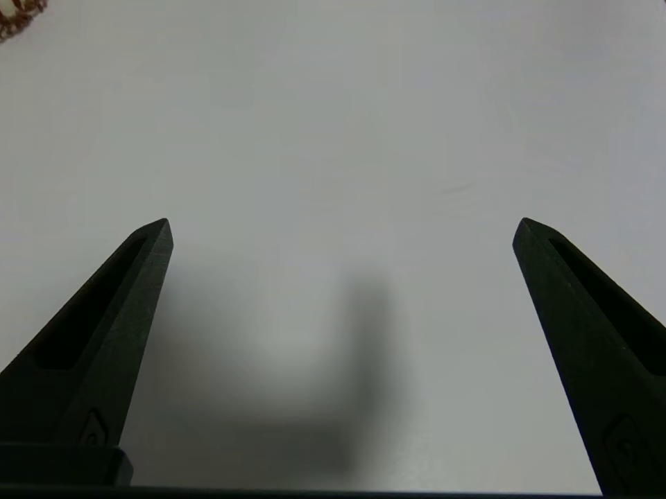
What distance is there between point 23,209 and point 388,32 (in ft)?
0.846

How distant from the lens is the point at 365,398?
0.614ft

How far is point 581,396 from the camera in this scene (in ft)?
0.317

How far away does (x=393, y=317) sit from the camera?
20.8 cm

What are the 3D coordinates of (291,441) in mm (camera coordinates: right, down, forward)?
(-16, 75, 173)

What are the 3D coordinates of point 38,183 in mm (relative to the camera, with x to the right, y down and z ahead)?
(-144, -33, 211)

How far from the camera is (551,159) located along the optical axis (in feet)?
0.928

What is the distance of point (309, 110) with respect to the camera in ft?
0.881

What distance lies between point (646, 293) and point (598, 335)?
185 millimetres

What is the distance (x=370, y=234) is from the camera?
229 mm

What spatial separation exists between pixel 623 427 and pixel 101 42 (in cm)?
31.3

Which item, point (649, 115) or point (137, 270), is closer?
point (137, 270)

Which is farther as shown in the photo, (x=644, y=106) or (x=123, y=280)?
(x=644, y=106)

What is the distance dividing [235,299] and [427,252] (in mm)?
97

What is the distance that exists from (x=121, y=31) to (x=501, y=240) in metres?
0.261

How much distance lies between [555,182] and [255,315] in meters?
0.192

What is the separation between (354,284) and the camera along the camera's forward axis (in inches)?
8.37

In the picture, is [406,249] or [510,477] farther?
[406,249]

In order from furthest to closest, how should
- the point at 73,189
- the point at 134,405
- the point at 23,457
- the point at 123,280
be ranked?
the point at 73,189 > the point at 134,405 > the point at 123,280 > the point at 23,457

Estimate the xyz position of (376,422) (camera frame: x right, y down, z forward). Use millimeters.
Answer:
(17, 70, 183)

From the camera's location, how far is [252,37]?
0.968 feet

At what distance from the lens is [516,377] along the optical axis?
0.668 ft

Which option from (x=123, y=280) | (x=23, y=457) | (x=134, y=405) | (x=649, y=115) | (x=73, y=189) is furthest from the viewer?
(x=649, y=115)
